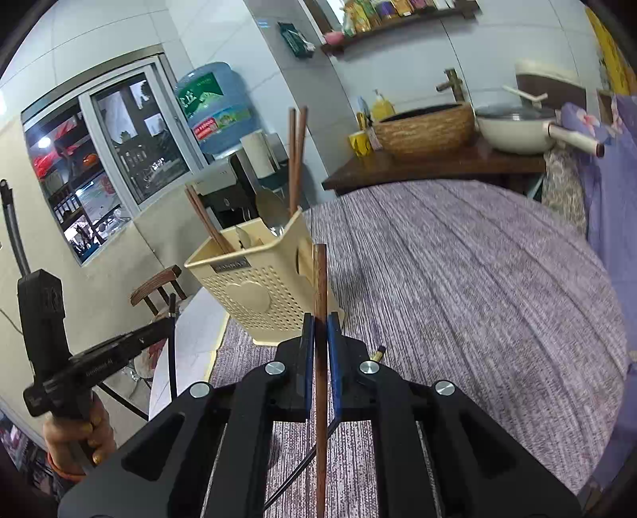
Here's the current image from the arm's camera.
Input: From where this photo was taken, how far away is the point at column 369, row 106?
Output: 101.2 centimeters
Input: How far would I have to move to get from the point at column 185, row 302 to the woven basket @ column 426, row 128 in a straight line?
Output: 99.0 centimeters
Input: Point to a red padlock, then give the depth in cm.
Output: Not in view
